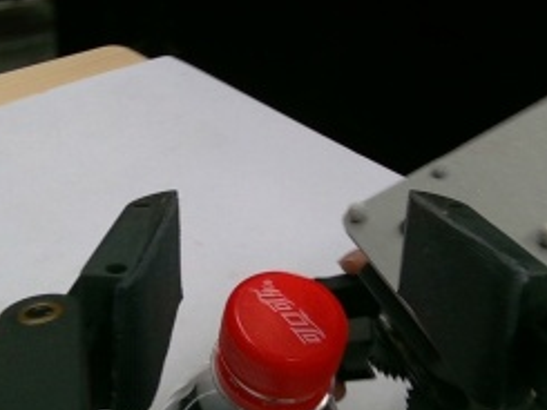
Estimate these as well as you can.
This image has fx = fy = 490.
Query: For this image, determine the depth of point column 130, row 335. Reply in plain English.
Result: Point column 130, row 335 has a depth from the camera of 7.7 centimeters.
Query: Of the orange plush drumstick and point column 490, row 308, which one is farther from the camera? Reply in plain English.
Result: The camera can't see the orange plush drumstick from here.
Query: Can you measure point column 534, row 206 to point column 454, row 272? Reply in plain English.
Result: A string stretched from point column 534, row 206 to point column 454, row 272 would measure 7.1 centimeters.
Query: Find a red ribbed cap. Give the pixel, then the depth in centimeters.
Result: column 282, row 337, 13.0 centimeters
